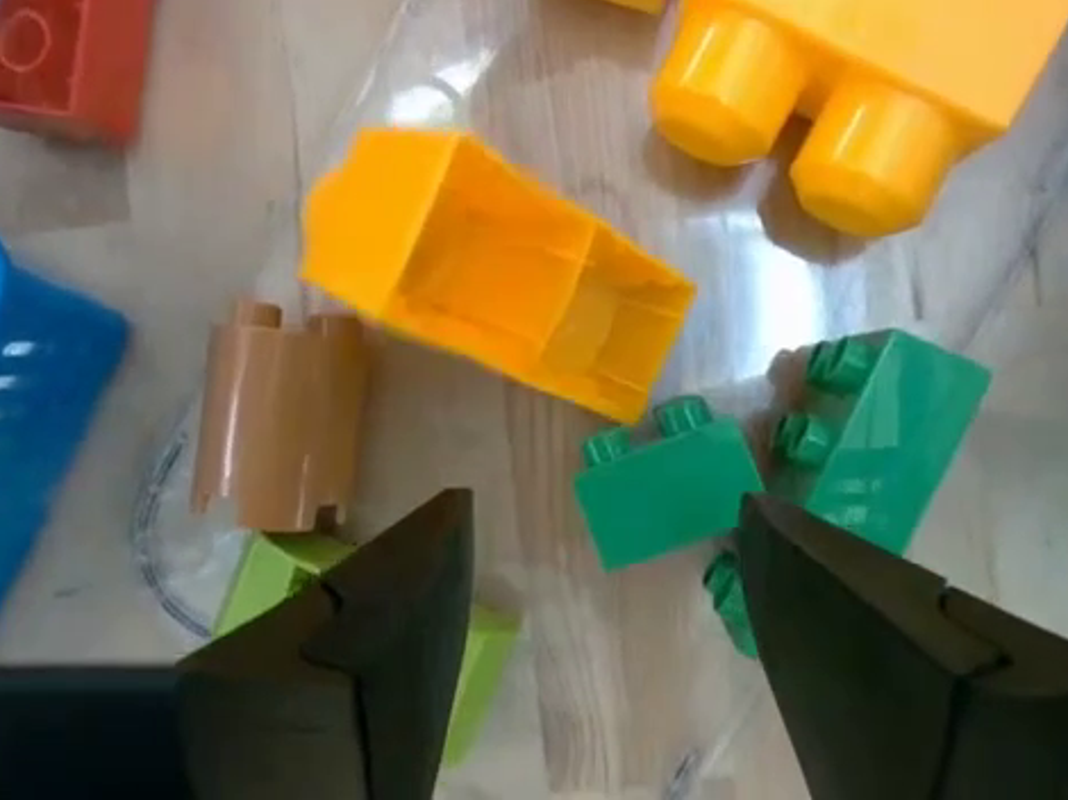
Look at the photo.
> Which side of the tan cylinder seen at x=282, y=403 would I tap, right or left as seen in the image, to move it farther from the small green brick seen at x=662, y=489?
A: right
B: left
A
> To keep a tool well away from the tan cylinder seen at x=282, y=403, on which side of the small green brick seen at x=662, y=489 should it wait, right or left in the image?
A: right
B: left
A
